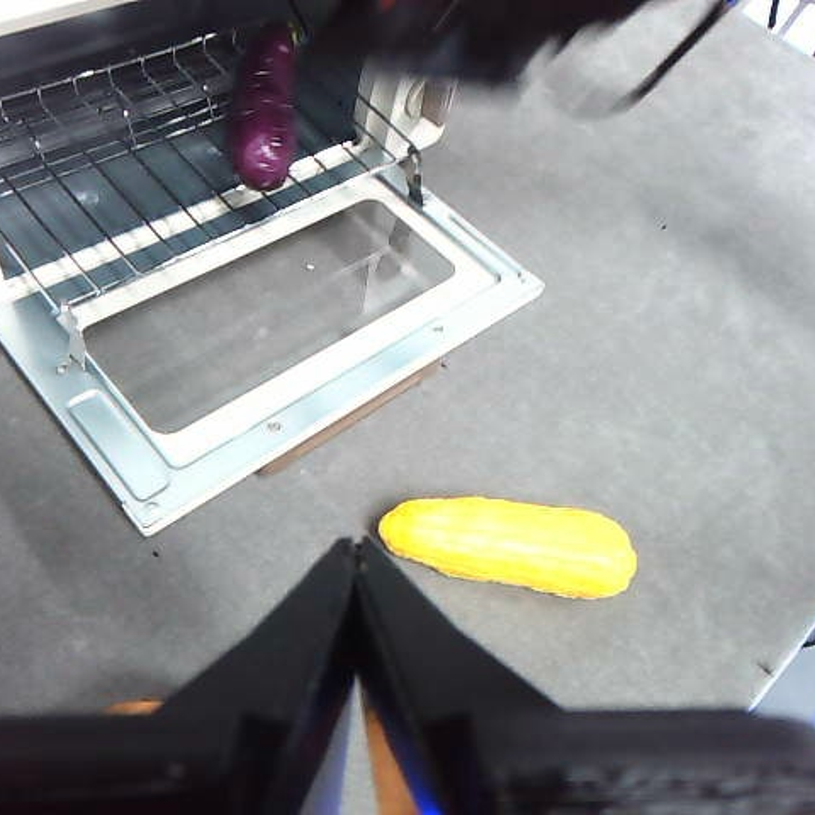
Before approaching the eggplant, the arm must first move 5.6 cm to the left and 7.6 cm up.
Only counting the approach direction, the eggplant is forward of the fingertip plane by 41.3 cm.
